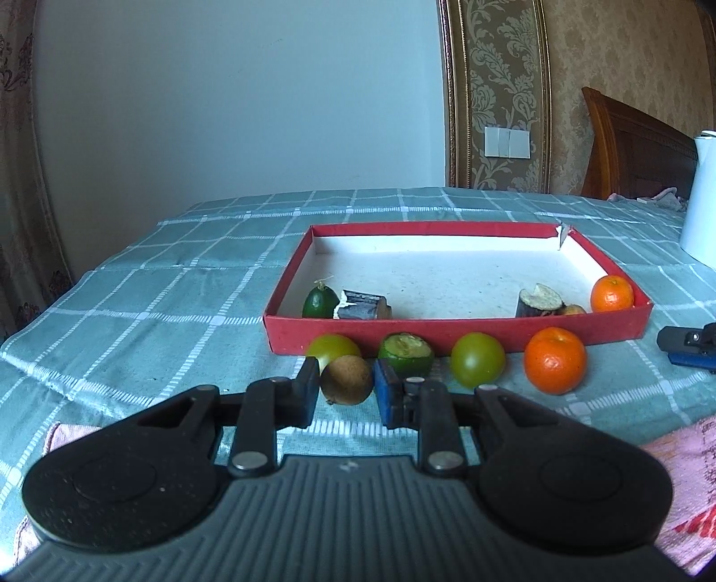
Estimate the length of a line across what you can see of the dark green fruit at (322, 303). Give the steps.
Physical span ≈ 2.1 cm
Edges: (306, 297), (334, 308)
Span in pixels = √((334 - 306)² + (308 - 297)²) = 30 px
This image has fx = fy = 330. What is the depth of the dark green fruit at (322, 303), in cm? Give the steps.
Distance from the camera = focal length · physical span / span in pixels = 330 · 2.1 / 30 = 23.1 cm
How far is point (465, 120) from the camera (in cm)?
77.9
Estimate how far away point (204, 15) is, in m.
0.614
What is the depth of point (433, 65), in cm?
73.1
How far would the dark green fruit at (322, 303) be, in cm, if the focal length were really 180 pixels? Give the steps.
Distance from the camera = focal length · physical span / span in pixels = 180 · 2.1 / 30 = 12.6 cm
